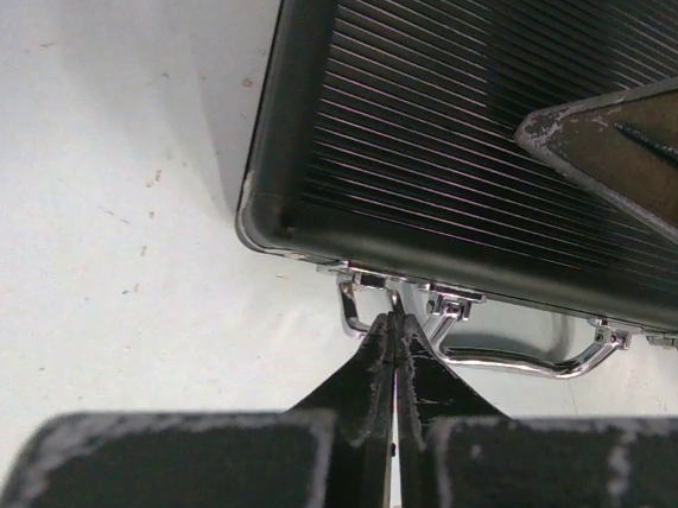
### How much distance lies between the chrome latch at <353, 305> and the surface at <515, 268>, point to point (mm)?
75 mm

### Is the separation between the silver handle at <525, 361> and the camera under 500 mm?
Yep

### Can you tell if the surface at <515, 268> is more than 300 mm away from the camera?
Nope

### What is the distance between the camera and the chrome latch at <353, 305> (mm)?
233 mm

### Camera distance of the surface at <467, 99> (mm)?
196 mm

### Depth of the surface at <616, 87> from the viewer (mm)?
222 mm

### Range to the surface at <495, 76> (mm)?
201 mm

